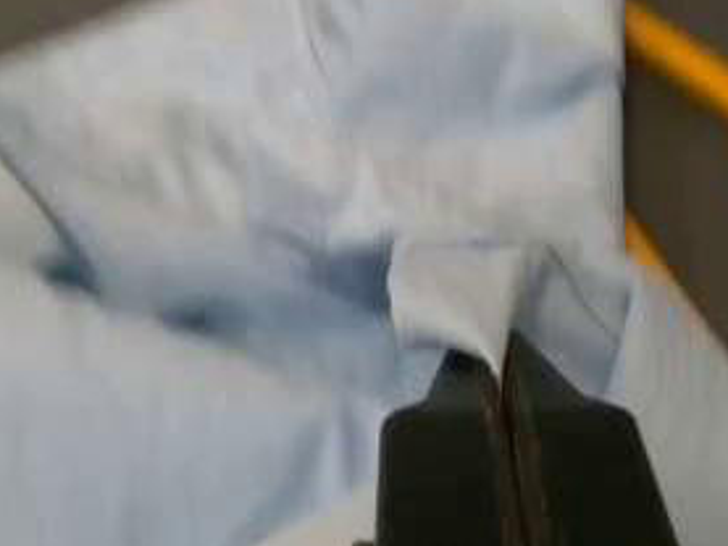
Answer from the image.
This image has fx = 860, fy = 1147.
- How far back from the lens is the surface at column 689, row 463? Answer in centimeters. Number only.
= 20.3
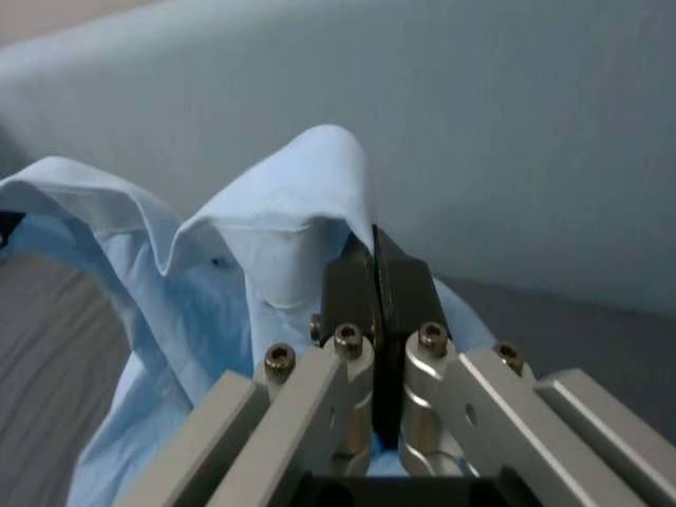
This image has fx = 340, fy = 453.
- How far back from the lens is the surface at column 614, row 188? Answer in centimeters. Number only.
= 40.7
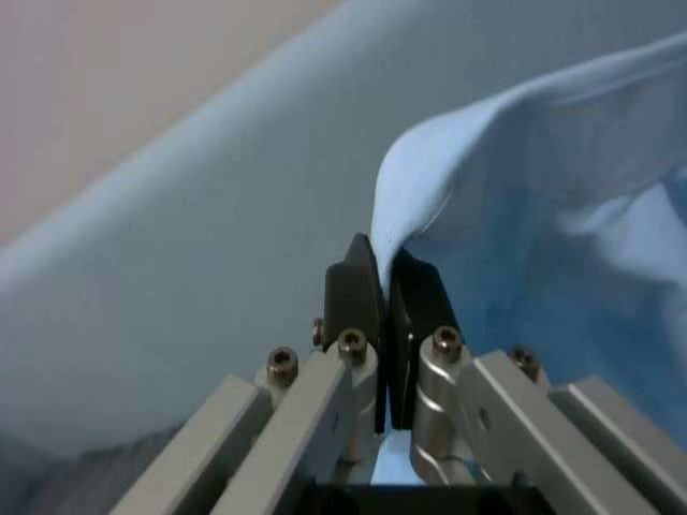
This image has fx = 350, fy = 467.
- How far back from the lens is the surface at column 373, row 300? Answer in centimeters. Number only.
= 10.9
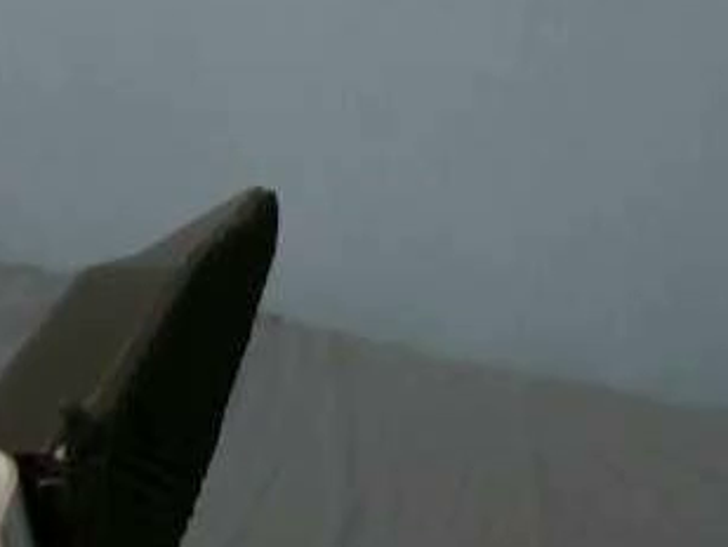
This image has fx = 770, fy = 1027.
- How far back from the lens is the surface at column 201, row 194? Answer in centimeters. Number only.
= 88.4
